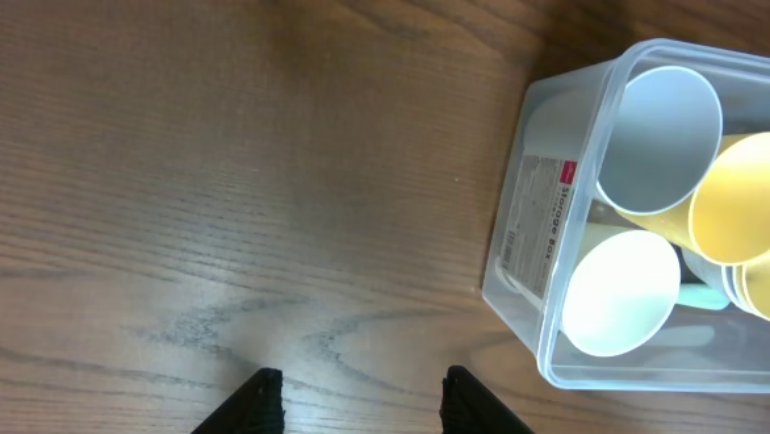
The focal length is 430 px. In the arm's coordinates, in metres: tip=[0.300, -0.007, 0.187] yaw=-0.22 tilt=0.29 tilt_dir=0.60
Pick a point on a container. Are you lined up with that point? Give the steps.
Container: pixel (555, 209)
Where the gripper would land: (293, 216)
Error right in the picture ≈ 0.138 m
Error up in the picture ≈ 0.015 m
Picture right, in the arm's axes = (cos(yaw), sin(yaw)) = (cos(-0.22), sin(-0.22)) = (0.976, -0.218)
Picture up, in the arm's axes = (-sin(yaw), cos(yaw)) = (0.218, 0.976)
Move = error right × picture right + error up × picture up = 0.138 × (0.976, -0.218) + 0.015 × (0.218, 0.976) = (0.138, -0.015) m
Target = tip + move = (0.300, -0.007) + (0.138, -0.015) = (0.438, -0.022) m
Distance to move = √(0.138² + (-0.015)²) = 0.139 m
Lined up (within 0.02 m)? 0.139 ≥ 0.02, so no
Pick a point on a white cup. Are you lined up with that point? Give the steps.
White cup: pixel (662, 145)
Where the gripper would land: (293, 216)
Error right in the picture ≈ 0.210 m
Error up in the picture ≈ 0.050 m
Picture right, in the arm's axes = (cos(yaw), sin(yaw)) = (cos(-0.22), sin(-0.22)) = (0.976, -0.218)
Picture up, in the arm's axes = (-sin(yaw), cos(yaw)) = (0.218, 0.976)
Move = error right × picture right + error up × picture up = 0.210 × (0.976, -0.218) + 0.050 × (0.218, 0.976) = (0.216, 0.003) m
Target = tip + move = (0.300, -0.007) + (0.216, 0.003) = (0.516, -0.004) m
Distance to move = √(0.216² + 0.003²) = 0.216 m
Lined up (within 0.02 m)? 0.216 ≥ 0.02, so no
